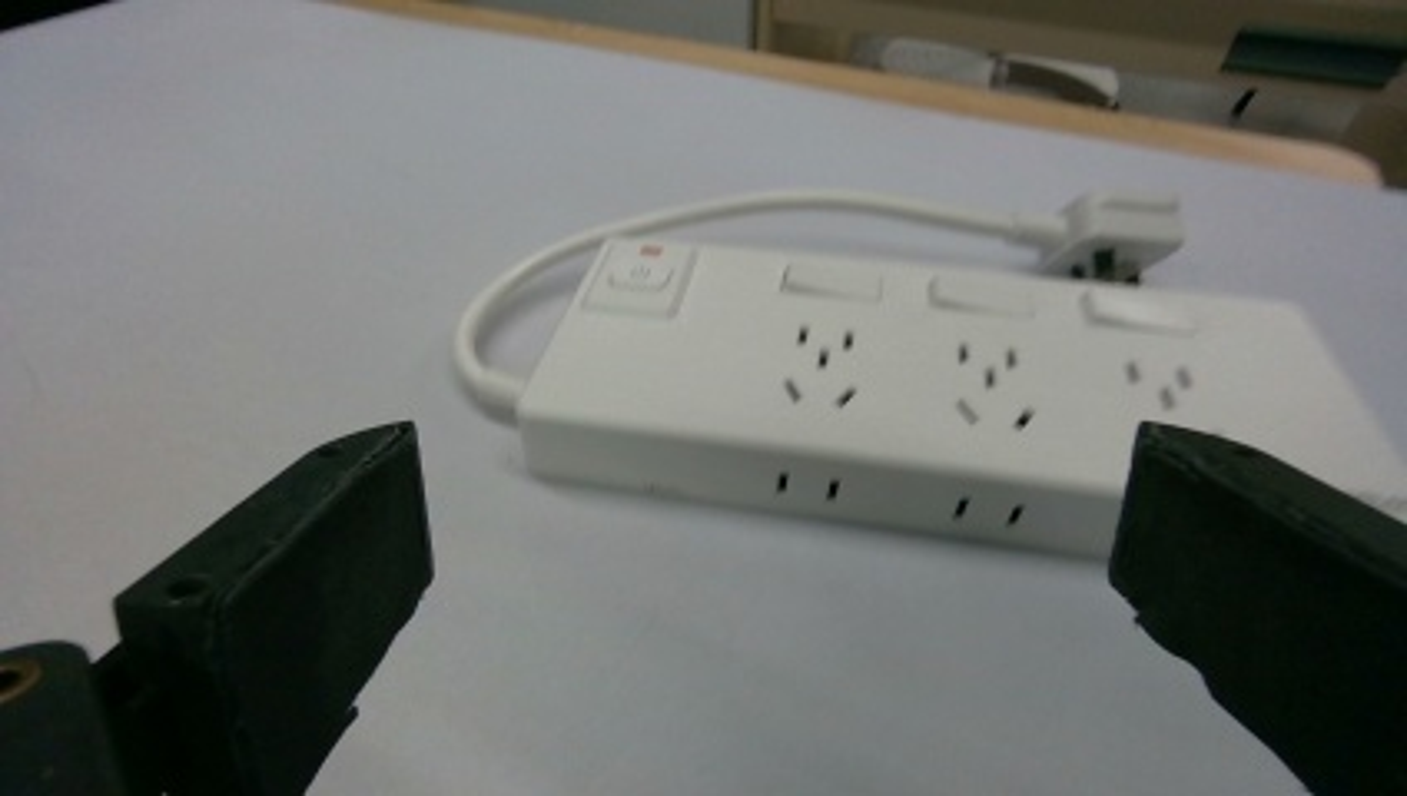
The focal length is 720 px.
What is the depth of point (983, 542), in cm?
18.2
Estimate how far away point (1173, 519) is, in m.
0.081
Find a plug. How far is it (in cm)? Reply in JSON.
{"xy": [1119, 237], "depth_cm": 23.0}
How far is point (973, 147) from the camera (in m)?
0.344
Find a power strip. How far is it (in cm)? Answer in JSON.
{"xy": [887, 393], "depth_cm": 18.6}
